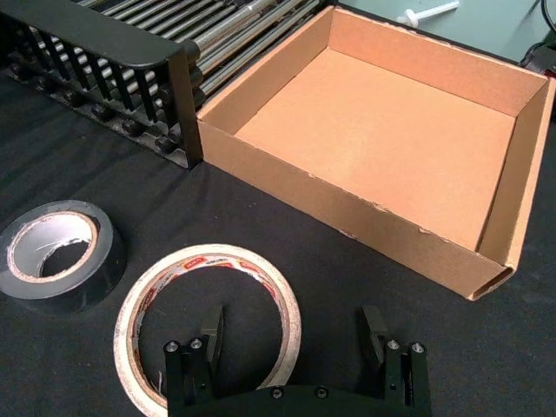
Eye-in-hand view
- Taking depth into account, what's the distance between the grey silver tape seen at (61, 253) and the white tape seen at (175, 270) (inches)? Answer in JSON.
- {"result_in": 2.8}
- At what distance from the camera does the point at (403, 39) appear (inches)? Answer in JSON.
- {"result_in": 12.1}
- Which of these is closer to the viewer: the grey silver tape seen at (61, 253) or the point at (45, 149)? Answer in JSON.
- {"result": "grey silver tape seen at (61, 253)"}
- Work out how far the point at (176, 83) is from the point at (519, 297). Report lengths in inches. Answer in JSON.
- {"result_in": 9.1}
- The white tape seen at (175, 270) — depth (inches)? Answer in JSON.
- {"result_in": 7.6}
